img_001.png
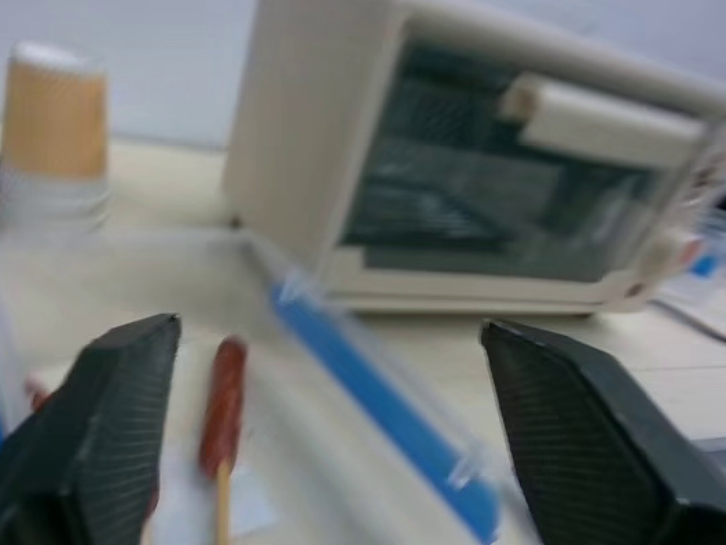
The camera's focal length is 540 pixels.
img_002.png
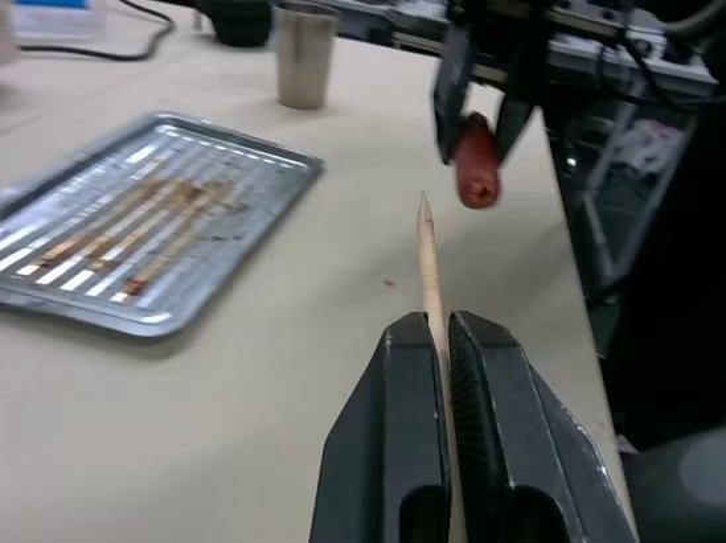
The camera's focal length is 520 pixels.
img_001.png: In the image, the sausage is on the left.
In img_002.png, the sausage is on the right.
